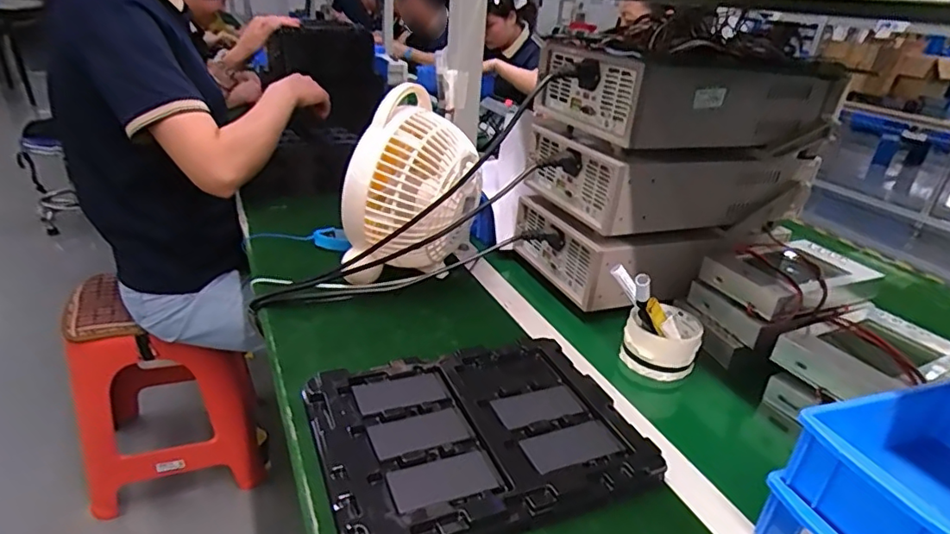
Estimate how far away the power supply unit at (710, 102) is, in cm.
71.9
